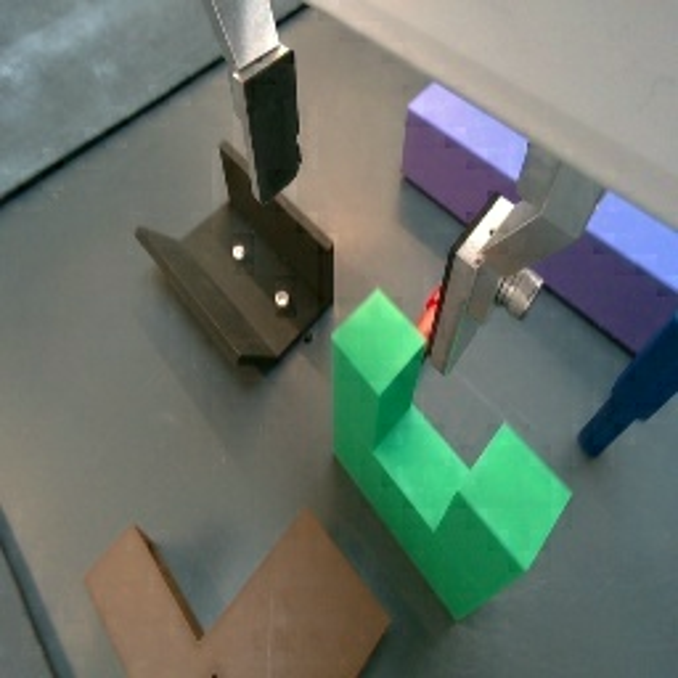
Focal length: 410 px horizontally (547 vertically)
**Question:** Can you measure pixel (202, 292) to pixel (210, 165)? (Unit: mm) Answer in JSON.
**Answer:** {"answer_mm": 139}

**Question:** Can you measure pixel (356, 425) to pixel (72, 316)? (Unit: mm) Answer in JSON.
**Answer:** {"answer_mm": 238}

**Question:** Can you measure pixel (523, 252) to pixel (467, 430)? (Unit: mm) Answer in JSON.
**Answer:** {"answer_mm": 187}

